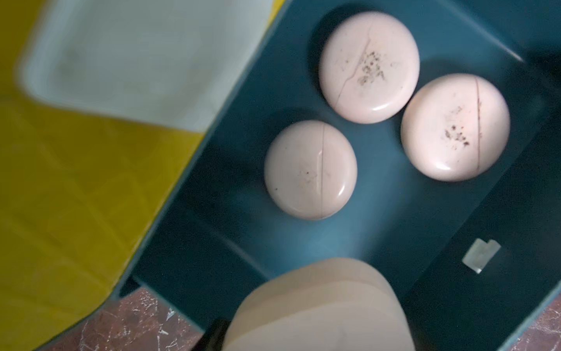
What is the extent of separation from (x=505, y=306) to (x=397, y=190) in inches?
2.70

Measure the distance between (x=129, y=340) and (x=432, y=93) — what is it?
349 mm

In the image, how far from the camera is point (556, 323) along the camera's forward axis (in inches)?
7.46

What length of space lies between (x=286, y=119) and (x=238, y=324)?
0.10 meters

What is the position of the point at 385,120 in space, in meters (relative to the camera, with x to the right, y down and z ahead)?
(0.058, -0.028, 0.138)

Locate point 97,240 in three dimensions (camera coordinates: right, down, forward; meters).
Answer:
(-0.045, 0.015, 0.071)

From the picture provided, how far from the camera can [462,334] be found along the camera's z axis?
9.5 centimetres

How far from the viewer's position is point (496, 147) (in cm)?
11.3

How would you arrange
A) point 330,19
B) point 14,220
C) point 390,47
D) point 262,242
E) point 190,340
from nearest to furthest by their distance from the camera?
point 14,220 < point 390,47 < point 330,19 < point 262,242 < point 190,340

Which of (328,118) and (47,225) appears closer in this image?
(47,225)

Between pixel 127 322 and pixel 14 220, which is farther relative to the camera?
pixel 127 322

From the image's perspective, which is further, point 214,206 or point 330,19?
point 214,206

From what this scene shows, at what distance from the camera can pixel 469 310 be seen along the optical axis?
99 millimetres

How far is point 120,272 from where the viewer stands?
92 mm

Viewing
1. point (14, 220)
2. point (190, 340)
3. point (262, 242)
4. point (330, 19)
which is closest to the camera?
point (14, 220)

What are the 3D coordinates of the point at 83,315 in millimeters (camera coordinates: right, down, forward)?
(-59, 40, 87)

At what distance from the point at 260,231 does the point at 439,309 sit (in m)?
0.10

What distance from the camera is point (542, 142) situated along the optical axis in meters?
0.12

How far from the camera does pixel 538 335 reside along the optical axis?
7.62 inches

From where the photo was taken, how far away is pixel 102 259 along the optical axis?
0.08m

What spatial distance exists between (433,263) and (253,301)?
11.4 centimetres

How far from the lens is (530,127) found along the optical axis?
0.13 metres

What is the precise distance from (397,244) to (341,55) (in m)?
0.10
